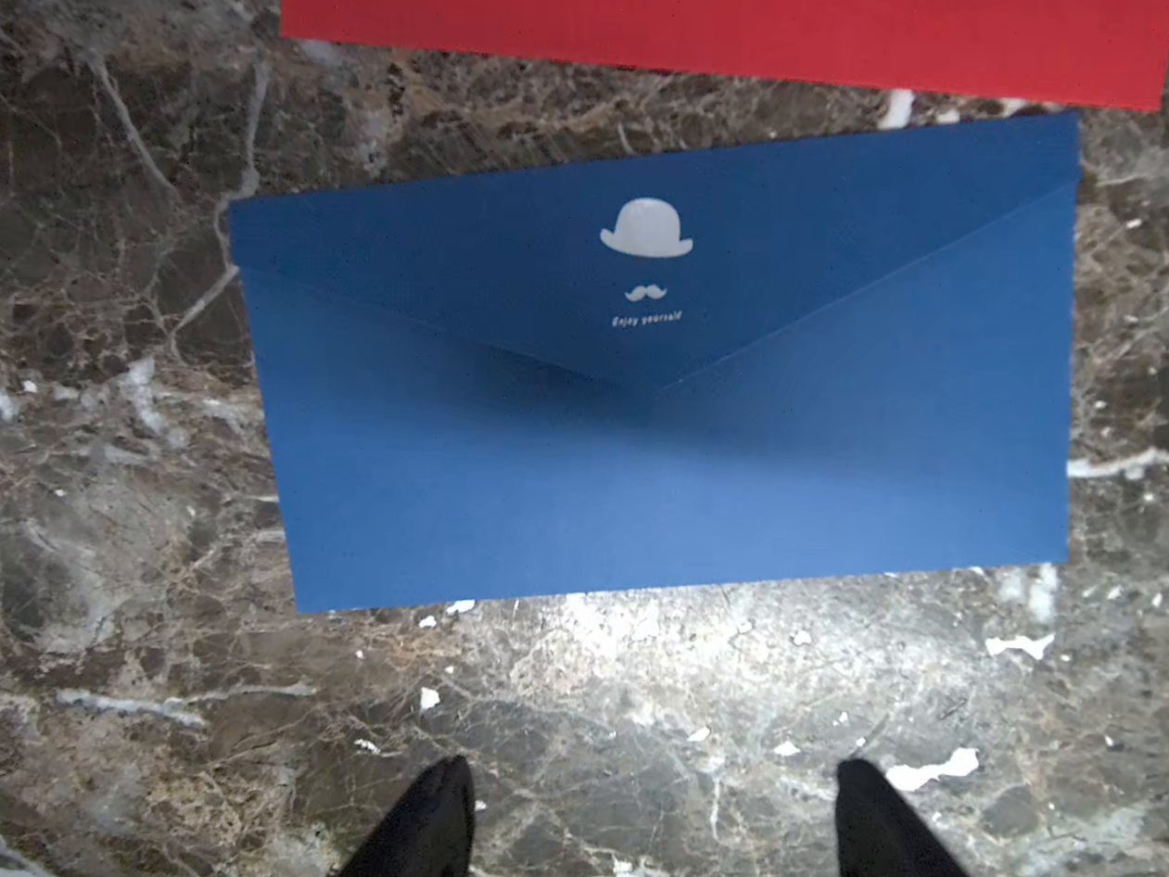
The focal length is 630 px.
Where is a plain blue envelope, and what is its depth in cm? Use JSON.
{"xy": [667, 454], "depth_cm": 17.3}
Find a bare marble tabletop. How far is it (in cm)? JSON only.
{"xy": [50, 492], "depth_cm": 18.4}
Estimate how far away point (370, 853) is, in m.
0.075
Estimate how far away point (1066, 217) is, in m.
0.159
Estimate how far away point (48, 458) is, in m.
0.182
